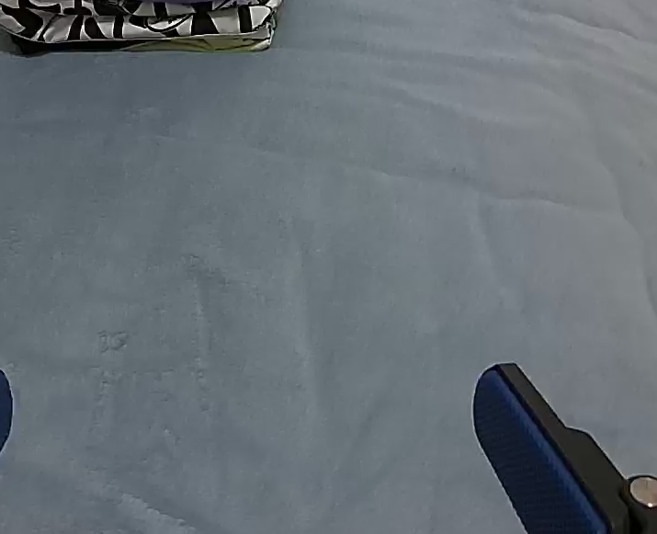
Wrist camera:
How much extra depth does the spot at (x=606, y=50) have over the spot at (x=451, y=392)? 11.5 inches
Which sits further from the lens, the spot at (x=104, y=311) or the spot at (x=197, y=446)? The spot at (x=104, y=311)
Along the viewing direction, how far away is the spot at (x=171, y=259)? 12.5 inches
how far apart the spot at (x=451, y=392) and the spot at (x=197, y=446) 5.1 inches
What's the depth of the spot at (x=415, y=152) in this frame? 15.9 inches
